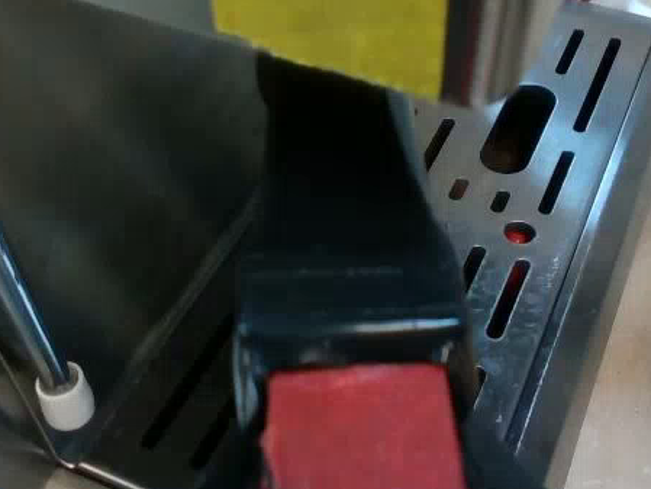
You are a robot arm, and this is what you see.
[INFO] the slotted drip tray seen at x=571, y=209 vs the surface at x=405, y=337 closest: the surface at x=405, y=337
